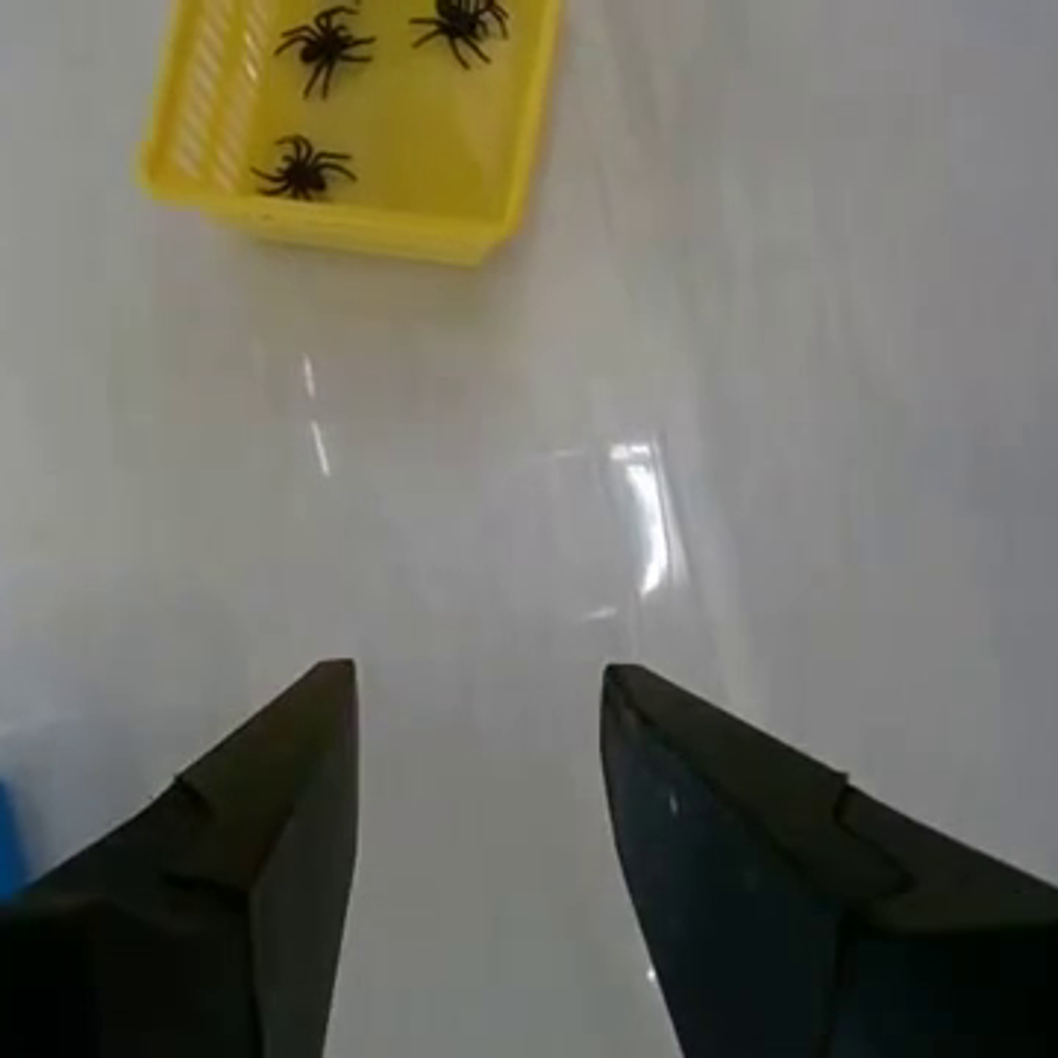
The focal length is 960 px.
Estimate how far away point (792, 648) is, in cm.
29.4
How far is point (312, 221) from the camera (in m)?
0.271
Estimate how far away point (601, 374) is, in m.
0.310
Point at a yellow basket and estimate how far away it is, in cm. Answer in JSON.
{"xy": [436, 121], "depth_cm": 32.3}
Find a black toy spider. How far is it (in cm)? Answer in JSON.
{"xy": [312, 45], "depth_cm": 33.0}
